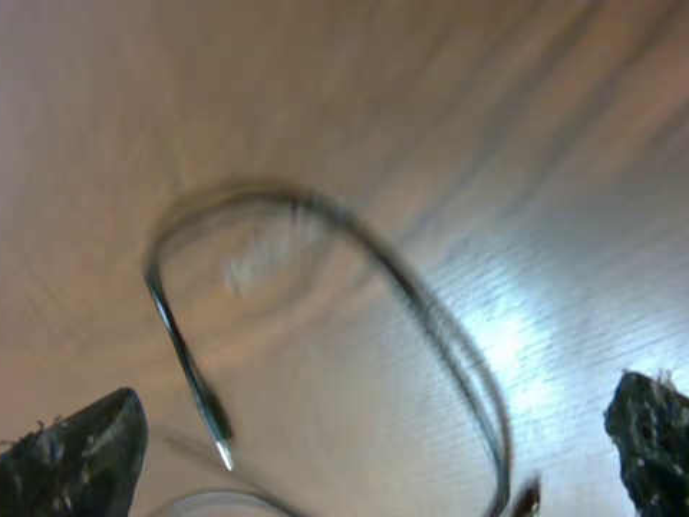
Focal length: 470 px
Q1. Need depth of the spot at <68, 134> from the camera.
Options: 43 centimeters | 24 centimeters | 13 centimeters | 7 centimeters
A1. 24 centimeters

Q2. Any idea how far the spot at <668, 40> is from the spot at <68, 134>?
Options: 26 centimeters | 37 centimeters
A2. 26 centimeters

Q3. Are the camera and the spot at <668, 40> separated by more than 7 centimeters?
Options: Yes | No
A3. Yes

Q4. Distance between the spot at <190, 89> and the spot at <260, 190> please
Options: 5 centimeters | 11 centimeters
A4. 5 centimeters

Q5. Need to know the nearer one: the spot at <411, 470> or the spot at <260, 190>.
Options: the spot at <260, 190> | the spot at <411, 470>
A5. the spot at <260, 190>

